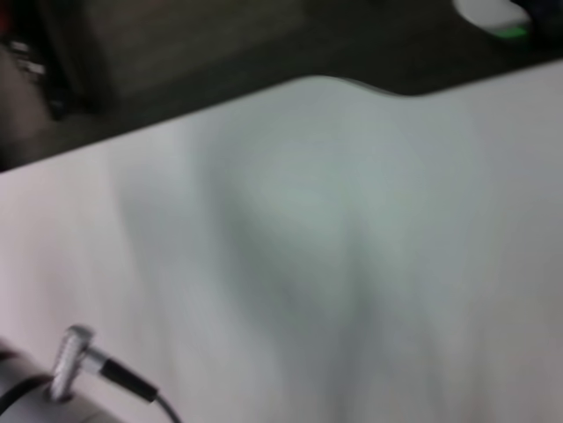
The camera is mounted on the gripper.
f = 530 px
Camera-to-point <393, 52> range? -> 1072mm.
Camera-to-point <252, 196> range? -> 324mm.
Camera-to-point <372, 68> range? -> 1101mm.
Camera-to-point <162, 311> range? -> 386mm.
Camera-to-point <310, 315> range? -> 316mm.
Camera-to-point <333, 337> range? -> 309mm.
